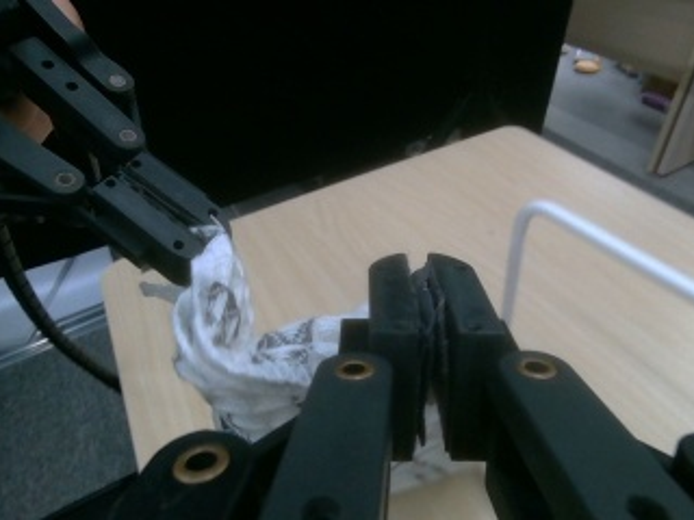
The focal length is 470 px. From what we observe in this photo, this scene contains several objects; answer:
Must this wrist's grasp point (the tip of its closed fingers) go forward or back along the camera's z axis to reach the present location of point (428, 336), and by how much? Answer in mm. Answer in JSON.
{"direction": "back", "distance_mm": 26}

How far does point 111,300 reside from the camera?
48.7cm

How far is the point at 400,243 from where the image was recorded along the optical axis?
0.513 metres

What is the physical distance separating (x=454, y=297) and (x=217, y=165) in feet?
3.895

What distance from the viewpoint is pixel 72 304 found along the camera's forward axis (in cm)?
143.2

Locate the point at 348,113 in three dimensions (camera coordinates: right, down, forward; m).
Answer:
(0.005, -0.409, 1.318)

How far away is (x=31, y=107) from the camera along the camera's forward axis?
17.7cm

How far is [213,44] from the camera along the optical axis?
3.381ft

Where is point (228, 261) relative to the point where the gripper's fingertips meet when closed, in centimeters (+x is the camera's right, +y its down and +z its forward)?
(-4.9, -0.6, 2.7)

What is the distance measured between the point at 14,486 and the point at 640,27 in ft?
7.170

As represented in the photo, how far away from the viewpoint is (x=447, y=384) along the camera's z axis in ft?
0.262

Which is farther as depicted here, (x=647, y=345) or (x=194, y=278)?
(x=647, y=345)

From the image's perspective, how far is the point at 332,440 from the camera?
2.16 inches

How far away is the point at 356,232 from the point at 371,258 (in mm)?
49

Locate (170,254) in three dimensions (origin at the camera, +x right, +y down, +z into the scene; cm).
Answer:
(-5.2, -0.2, 14.1)

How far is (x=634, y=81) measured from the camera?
2.240 meters

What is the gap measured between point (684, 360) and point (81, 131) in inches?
17.37

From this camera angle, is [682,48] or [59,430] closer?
[59,430]

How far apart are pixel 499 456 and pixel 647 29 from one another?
6.215 feet

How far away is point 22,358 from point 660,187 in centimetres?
207.4

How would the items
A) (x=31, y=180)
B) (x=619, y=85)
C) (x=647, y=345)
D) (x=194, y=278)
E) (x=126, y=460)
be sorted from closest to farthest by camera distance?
(x=194, y=278), (x=31, y=180), (x=647, y=345), (x=126, y=460), (x=619, y=85)

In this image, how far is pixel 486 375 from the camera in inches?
2.92

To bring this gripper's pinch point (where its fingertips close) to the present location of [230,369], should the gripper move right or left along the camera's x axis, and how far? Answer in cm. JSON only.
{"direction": "left", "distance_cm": 3.7}

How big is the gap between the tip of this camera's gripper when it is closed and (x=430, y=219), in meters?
0.440

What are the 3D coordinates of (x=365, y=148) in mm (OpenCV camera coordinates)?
(57, -337, 1422)

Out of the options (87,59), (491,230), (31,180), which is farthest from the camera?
(491,230)

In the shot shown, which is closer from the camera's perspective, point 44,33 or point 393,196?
point 44,33
